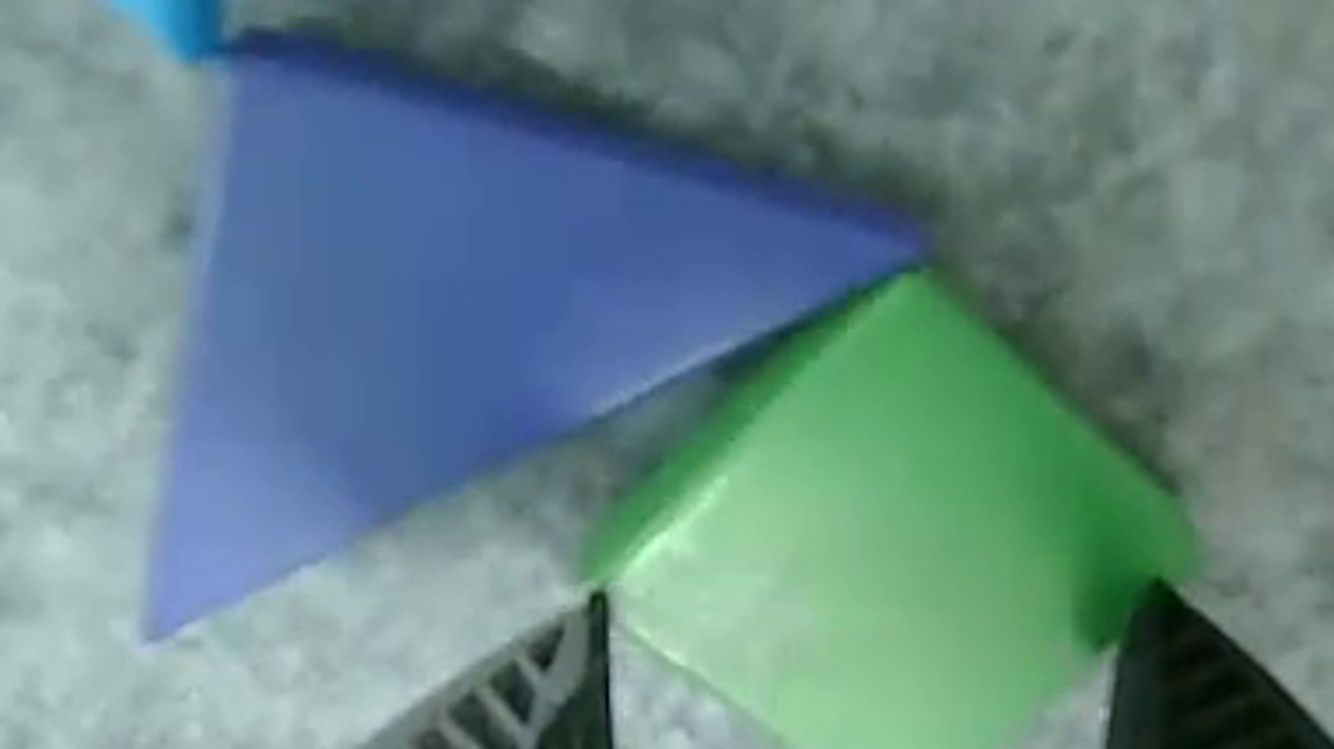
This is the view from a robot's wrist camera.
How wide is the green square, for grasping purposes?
Approx. 34mm
